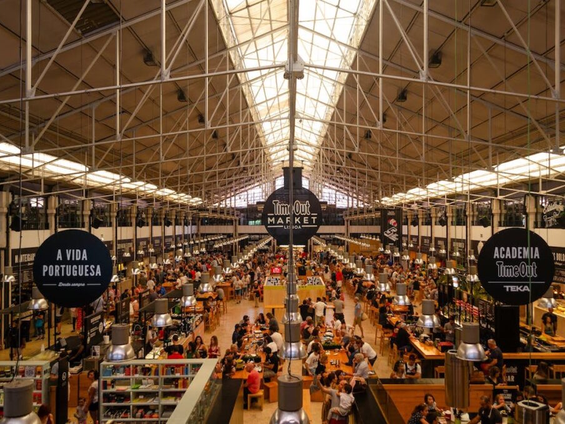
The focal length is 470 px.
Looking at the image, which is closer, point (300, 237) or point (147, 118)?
point (300, 237)

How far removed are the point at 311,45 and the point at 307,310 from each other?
7.75m

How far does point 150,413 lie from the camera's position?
24.6 ft

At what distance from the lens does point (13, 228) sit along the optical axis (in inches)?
528

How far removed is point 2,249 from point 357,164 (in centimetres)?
1722

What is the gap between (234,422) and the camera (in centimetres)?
676

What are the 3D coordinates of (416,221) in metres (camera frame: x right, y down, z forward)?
(9.65, 0.65, 33.41)

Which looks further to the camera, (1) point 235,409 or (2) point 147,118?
(2) point 147,118

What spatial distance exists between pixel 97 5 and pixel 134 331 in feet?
26.9

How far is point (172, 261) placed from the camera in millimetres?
24946

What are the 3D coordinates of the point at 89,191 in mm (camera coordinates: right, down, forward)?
(-8490, -922, 20861)

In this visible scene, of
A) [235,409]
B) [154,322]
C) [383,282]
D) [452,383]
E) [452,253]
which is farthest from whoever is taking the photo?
[452,253]

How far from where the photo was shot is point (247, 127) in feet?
61.5

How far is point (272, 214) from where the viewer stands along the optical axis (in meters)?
8.02

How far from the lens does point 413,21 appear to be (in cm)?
845

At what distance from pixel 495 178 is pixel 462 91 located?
9.22 m

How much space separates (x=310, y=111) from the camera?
67.4ft

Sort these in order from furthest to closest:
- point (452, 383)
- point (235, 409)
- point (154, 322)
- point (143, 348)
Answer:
point (143, 348), point (154, 322), point (235, 409), point (452, 383)

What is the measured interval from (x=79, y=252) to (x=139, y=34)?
16.3ft

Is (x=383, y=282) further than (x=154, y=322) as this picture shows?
Yes

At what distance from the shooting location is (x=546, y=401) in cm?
687

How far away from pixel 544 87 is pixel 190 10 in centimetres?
689

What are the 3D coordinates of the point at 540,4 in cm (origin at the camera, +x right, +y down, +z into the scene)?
(362, -291, 646)
